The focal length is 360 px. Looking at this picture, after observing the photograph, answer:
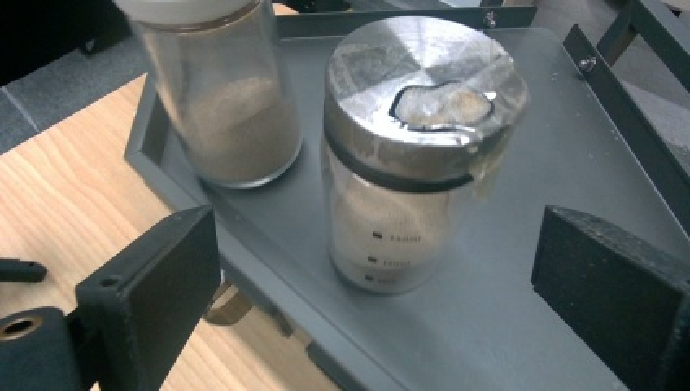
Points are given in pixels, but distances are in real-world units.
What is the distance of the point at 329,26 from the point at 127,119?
0.865 ft

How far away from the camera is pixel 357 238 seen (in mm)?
129

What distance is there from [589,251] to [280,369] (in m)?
0.240

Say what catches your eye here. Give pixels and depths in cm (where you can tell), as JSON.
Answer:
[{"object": "dark grey metal tray", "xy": [519, 325], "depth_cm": 16.1}, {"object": "white cap", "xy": [194, 8]}, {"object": "round brushed-metal lid", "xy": [407, 153], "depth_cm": 8.6}]

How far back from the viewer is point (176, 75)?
0.142 m

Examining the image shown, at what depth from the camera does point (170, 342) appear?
71mm

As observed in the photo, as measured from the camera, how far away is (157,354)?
0.066m

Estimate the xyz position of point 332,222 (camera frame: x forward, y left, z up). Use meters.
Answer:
(0.141, 0.005, -0.011)

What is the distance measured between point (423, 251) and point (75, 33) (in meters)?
1.729

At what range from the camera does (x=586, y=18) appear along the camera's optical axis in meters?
1.598

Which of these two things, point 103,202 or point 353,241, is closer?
point 353,241

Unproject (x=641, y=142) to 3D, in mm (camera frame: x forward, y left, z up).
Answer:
(206, -175, 31)

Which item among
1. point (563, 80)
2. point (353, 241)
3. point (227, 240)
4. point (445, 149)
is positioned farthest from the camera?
point (563, 80)

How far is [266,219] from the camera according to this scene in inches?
7.57

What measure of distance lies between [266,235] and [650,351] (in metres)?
0.158

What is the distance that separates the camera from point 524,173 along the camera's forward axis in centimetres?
20.4

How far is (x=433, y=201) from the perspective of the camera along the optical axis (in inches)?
3.97

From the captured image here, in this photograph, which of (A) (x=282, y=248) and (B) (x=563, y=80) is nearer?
(A) (x=282, y=248)
